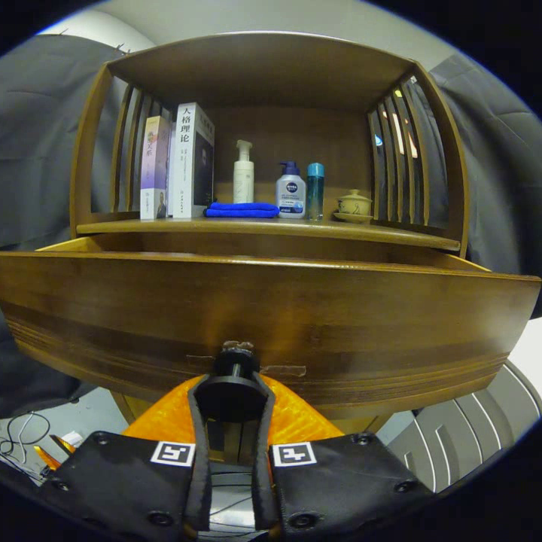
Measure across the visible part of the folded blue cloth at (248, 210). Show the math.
Real size ≈ 13.5 cm
Opposite edges: (206, 210), (278, 210)
Size in the image = 278 − 206 = 72 px
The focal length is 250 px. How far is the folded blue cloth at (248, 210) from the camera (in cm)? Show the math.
Distance from the camera = focal length × real size / size in the image = 250 × 13.5 / 72 = 46.9 cm
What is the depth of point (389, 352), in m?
0.13
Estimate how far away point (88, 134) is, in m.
0.27
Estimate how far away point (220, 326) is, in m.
0.14
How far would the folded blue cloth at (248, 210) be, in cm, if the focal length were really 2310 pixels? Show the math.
Distance from the camera = focal length × real size / size in the image = 2310 × 13.5 / 72 = 433.1 cm
